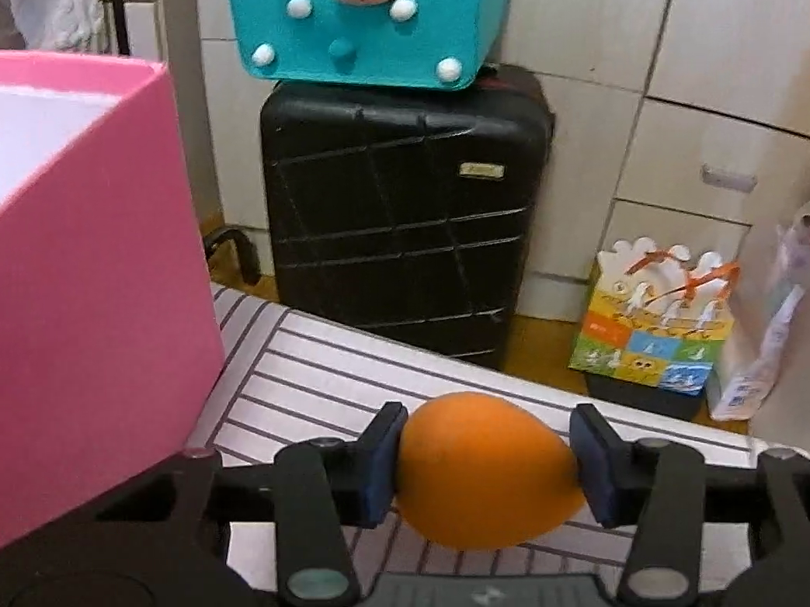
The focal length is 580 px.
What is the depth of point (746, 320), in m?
0.909
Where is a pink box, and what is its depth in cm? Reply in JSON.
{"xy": [27, 283], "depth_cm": 8.5}
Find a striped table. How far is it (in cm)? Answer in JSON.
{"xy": [322, 369], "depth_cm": 19.8}
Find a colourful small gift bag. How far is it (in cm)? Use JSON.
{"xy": [656, 330], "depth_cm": 92.6}
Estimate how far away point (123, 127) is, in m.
0.107
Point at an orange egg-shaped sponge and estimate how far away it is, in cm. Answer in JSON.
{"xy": [485, 481], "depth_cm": 12.9}
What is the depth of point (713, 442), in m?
0.196
